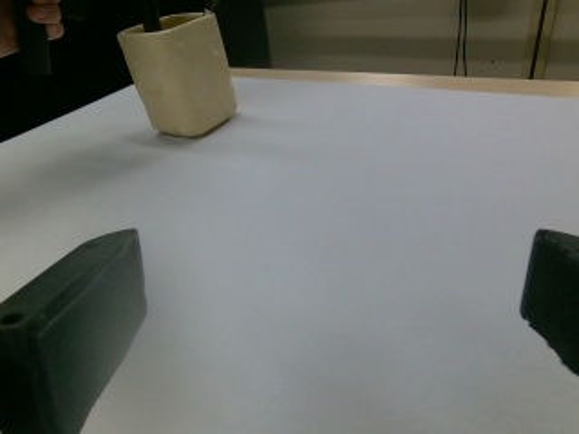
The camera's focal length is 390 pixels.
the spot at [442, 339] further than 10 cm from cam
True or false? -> true
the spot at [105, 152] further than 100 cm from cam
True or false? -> false
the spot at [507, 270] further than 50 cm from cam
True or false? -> false
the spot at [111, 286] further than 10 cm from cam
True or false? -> false
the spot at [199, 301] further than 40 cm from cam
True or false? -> false
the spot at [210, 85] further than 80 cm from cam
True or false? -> false
